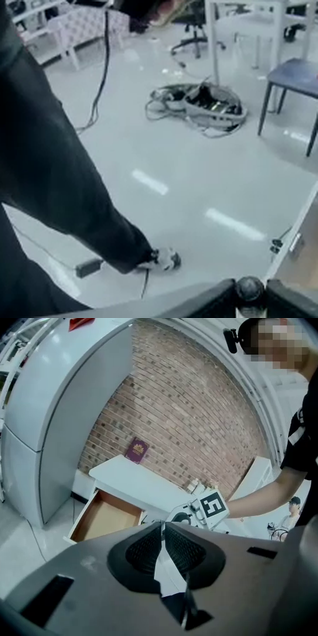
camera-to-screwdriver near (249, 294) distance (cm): 8.8
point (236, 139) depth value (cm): 126.1
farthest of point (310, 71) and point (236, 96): point (236, 96)
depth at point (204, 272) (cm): 79.2
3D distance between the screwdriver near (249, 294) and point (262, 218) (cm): 89.7
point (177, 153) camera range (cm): 132.0
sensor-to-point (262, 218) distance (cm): 86.0
